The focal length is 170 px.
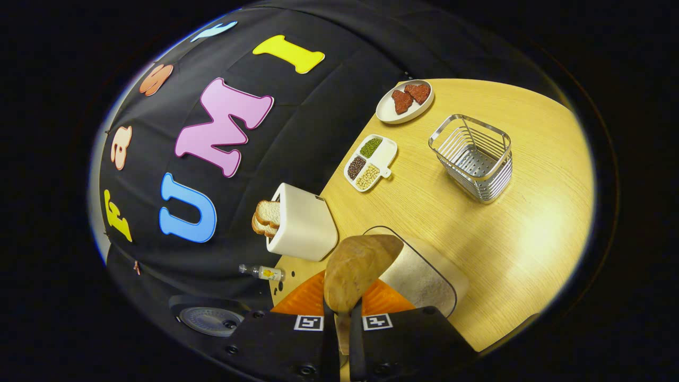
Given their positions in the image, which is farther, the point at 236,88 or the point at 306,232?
the point at 236,88

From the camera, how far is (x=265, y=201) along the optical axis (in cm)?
41.3

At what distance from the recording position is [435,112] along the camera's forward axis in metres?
0.309

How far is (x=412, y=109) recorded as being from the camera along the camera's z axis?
36.7 cm

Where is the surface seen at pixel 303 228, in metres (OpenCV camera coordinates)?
(-0.083, 0.086, 0.367)

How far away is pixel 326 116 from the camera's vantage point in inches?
23.25

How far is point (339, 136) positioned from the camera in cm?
63.8

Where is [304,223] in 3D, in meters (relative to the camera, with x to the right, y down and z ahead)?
(-0.081, 0.073, 0.374)

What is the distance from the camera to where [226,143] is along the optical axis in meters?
0.491

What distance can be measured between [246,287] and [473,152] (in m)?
1.092

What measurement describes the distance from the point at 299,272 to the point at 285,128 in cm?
59.2

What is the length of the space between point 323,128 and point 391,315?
2.162 ft

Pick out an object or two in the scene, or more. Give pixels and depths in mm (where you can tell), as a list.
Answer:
- wire chopstick holder [473, 157]
- table [530, 212]
- wooden spoon [356, 270]
- clear rice container [424, 276]
- white toaster [299, 226]: 364 mm

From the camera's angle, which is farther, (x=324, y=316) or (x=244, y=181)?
(x=244, y=181)

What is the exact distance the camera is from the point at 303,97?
52.8 centimetres

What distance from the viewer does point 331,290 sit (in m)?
0.084

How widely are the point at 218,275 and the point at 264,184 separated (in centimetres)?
60.9

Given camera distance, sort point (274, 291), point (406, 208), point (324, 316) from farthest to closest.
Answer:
point (274, 291) → point (406, 208) → point (324, 316)
